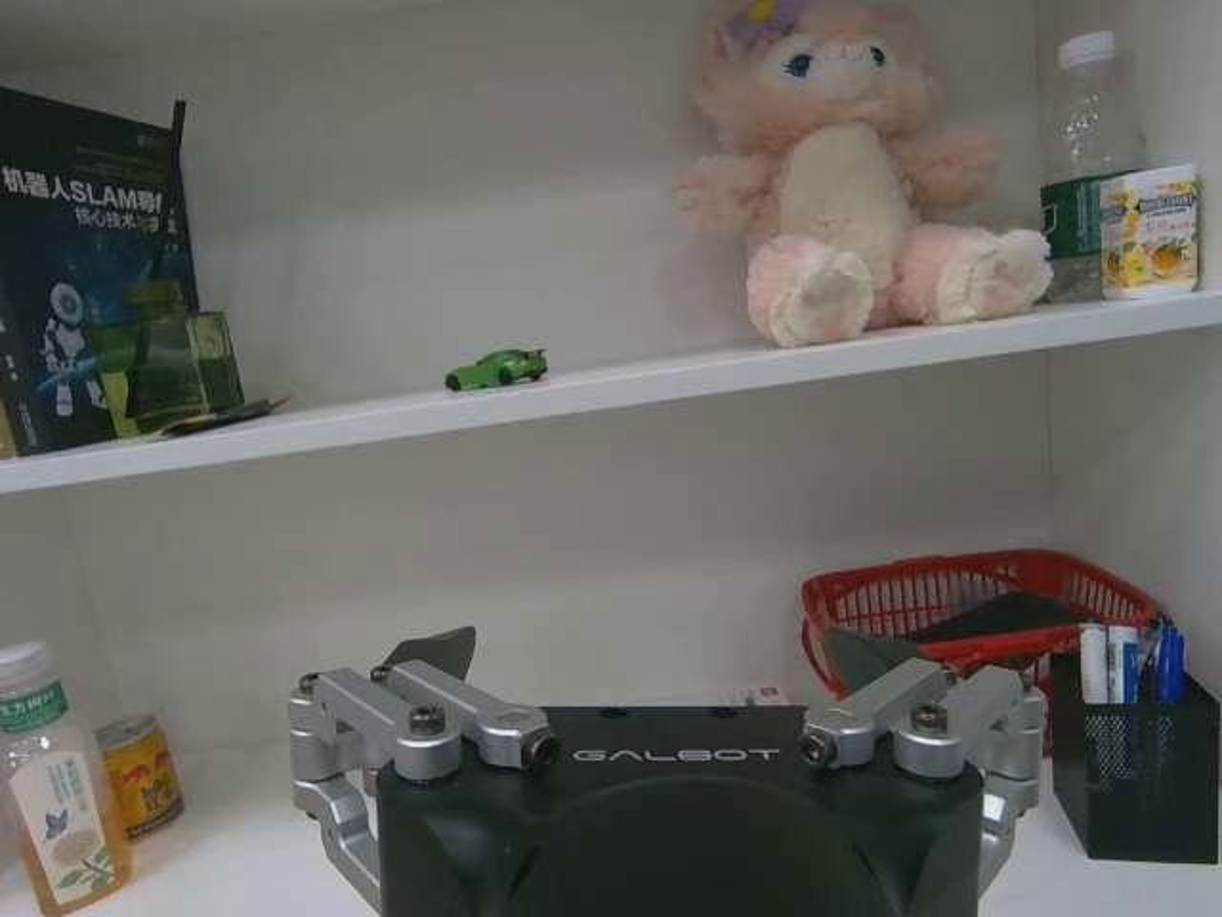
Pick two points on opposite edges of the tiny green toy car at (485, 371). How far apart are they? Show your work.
Real size ≈ 7.8 cm
Edges: (446, 377), (546, 362)
Size in the image = √((546 − 446)² + (377 − 362)²) = 101 px
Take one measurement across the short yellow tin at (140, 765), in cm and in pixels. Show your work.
Real size ≈ 9.8 cm
Edges: (126, 720), (159, 826)
Size in the image = √((159 − 126)² + (826 − 720)²) = 111 px
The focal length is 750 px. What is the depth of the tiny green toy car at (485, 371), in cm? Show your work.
Depth = focal length × real size / size in the image = 750 × 7.8 / 101 = 57.9 cm
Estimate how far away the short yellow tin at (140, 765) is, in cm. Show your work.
Depth = focal length × real size / size in the image = 750 × 9.8 / 111 = 66.2 cm
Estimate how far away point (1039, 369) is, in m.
0.688
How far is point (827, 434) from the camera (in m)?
0.705
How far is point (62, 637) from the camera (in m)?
0.724
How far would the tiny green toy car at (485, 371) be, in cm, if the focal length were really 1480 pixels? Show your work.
Depth = focal length × real size / size in the image = 1480 × 7.8 / 101 = 114.3 cm
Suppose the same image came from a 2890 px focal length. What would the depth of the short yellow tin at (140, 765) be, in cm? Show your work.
Depth = focal length × real size / size in the image = 2890 × 9.8 / 111 = 255.2 cm
